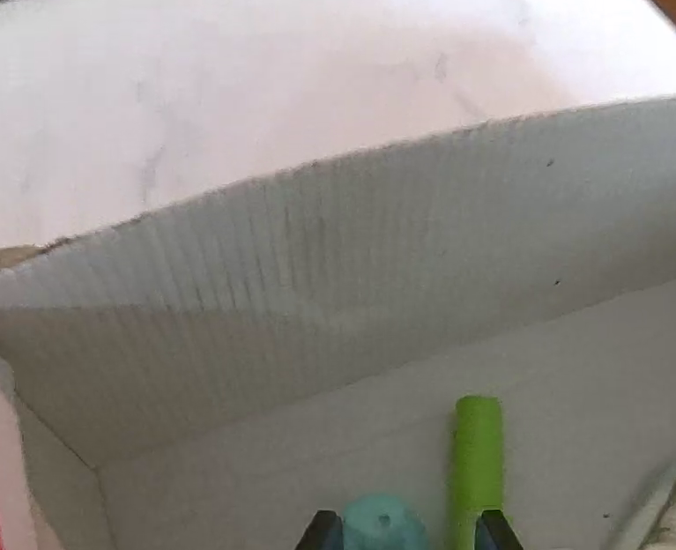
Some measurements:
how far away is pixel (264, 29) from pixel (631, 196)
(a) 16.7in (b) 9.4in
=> b
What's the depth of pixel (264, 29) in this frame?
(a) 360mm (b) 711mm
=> a
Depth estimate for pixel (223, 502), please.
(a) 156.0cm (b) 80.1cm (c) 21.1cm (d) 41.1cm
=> c
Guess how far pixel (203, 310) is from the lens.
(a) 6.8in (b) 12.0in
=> a
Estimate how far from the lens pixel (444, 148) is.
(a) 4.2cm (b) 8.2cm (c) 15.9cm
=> c
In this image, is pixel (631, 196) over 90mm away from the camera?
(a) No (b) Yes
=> b
